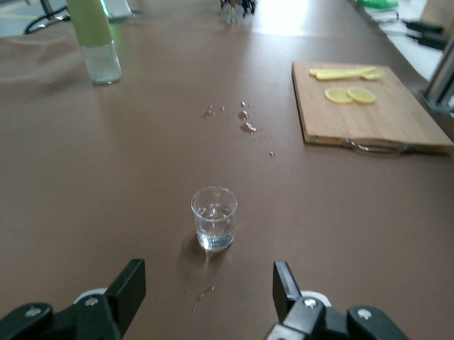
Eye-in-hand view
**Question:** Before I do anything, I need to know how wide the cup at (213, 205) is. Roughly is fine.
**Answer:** ~46mm

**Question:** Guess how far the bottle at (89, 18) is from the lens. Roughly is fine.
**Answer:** ~537mm

